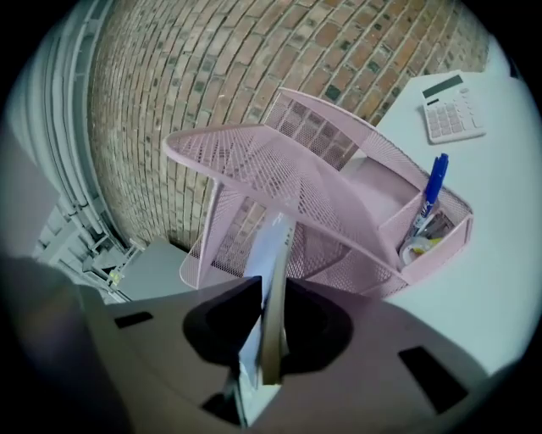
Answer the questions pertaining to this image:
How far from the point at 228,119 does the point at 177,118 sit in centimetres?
22.7

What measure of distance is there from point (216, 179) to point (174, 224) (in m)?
0.96

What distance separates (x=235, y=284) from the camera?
0.09 meters

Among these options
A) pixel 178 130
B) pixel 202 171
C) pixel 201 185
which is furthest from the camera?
pixel 201 185

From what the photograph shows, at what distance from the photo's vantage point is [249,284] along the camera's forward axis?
0.288 feet

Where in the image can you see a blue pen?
(432,191)

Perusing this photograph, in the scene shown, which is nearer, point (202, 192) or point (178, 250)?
point (202, 192)

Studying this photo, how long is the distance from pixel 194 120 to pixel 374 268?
0.62 m

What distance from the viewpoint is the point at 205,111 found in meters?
0.35

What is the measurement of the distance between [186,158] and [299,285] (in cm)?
10.0

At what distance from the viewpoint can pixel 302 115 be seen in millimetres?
329

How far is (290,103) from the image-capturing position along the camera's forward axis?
1.021 feet

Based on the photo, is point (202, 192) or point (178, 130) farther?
point (202, 192)

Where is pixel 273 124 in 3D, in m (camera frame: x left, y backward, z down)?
(-0.012, -0.359, -0.291)

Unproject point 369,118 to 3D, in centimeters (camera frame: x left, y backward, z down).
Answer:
(-31.9, -28.8, -31.1)

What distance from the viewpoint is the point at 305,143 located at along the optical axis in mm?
382

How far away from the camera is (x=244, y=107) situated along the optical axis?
0.34 metres

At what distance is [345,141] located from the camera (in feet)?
1.16
